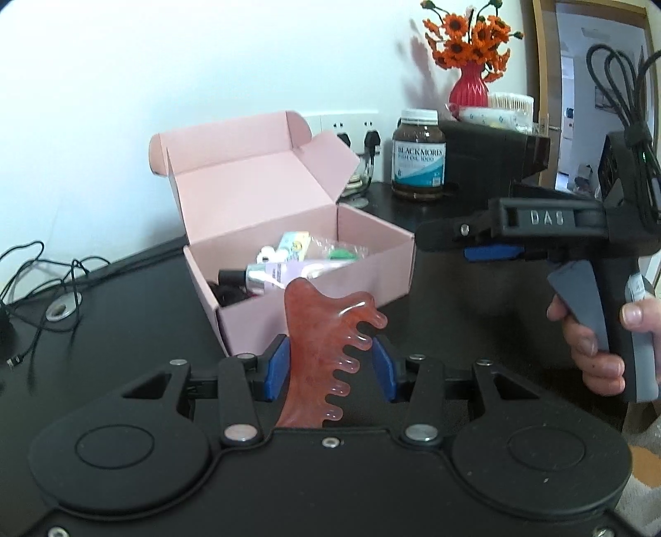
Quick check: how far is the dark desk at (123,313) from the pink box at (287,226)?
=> 0.200 metres
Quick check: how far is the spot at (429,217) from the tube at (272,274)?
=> 0.303 metres
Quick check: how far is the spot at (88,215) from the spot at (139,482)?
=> 0.463 metres
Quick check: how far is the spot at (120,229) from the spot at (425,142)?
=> 0.510 metres
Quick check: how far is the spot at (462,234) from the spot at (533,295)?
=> 0.169 metres
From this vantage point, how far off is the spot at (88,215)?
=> 0.347 metres
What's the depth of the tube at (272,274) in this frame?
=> 0.251 metres
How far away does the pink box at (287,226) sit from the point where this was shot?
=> 0.312 metres
